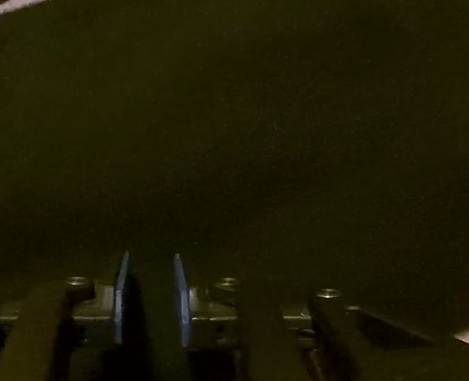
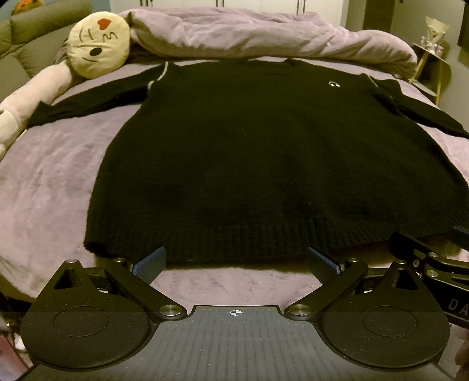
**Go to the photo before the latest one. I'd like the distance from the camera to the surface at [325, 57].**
7.8 inches.

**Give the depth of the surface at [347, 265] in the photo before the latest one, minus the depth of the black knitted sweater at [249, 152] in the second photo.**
-4.7 inches.

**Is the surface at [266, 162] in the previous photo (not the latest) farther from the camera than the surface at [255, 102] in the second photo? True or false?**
False.

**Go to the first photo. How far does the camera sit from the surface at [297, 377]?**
2.6 inches.

